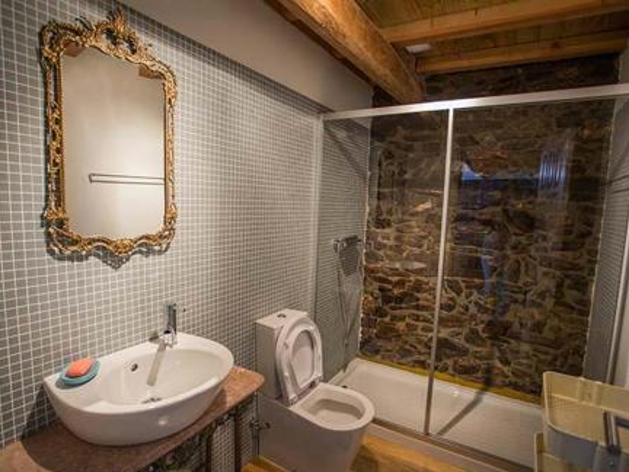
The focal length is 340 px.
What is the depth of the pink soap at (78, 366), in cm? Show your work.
Edge pixels: (64, 372), (95, 362)
Actual size ≈ 10.2 cm
Apparent size = sqrt((95 - 64)^2 + (372 - 362)^2) = 33 px
Distance = focal length * actual size / apparent size = 340 * 10.2 / 33 = 105.1 cm
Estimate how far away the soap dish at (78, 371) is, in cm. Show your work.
Edge pixels: (58, 380), (99, 365)
Actual size ≈ 13.8 cm
Apparent size = sqrt((99 - 58)^2 + (380 - 365)^2) = 44 px
Distance = focal length * actual size / apparent size = 340 * 13.8 / 44 = 106.6 cm
